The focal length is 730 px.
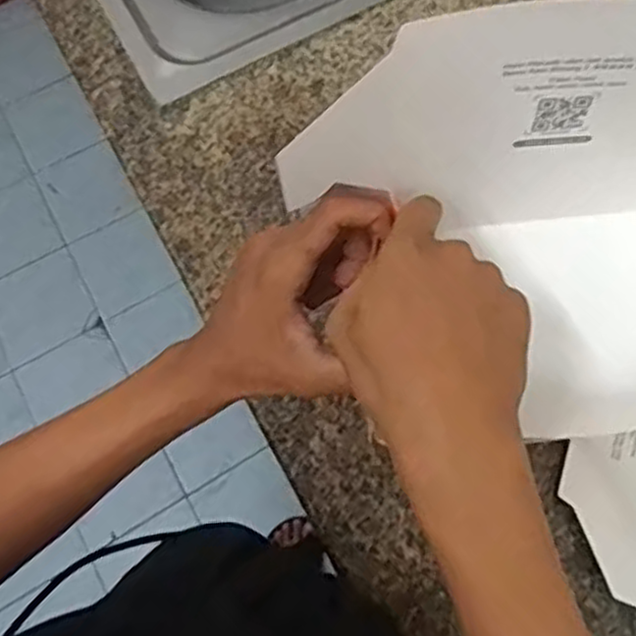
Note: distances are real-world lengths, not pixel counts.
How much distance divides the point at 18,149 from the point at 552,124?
154.3cm

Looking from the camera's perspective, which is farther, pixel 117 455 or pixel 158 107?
pixel 158 107

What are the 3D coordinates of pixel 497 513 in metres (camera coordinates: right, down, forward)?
(0.075, 0.080, 0.316)

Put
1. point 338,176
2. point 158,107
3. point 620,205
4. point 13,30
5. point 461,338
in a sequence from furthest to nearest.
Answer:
point 13,30 → point 158,107 → point 620,205 → point 338,176 → point 461,338

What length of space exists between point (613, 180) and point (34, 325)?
137.7cm

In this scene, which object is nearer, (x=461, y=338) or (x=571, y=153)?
(x=461, y=338)

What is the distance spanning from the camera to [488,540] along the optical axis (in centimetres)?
31.8

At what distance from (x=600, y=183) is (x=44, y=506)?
1.200 ft

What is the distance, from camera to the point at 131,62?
79.2 centimetres

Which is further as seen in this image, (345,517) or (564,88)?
(345,517)

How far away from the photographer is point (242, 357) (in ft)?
1.376

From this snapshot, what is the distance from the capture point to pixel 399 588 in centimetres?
66.1

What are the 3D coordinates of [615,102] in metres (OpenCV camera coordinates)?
(0.148, -0.106, 0.343)

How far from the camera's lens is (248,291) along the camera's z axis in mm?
416

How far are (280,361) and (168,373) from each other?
0.241 feet

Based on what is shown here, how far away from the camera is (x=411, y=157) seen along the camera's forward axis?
372 millimetres

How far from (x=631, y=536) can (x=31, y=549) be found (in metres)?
0.472

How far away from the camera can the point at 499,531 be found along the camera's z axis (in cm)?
31.7

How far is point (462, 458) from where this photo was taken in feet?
1.041

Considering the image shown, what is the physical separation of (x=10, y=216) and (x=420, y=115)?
1489 millimetres

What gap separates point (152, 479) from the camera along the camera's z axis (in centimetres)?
148.1

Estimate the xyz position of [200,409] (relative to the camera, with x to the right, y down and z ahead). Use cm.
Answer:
(-6.5, 5.0, 43.6)

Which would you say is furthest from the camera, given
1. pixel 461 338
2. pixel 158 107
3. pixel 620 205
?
pixel 158 107
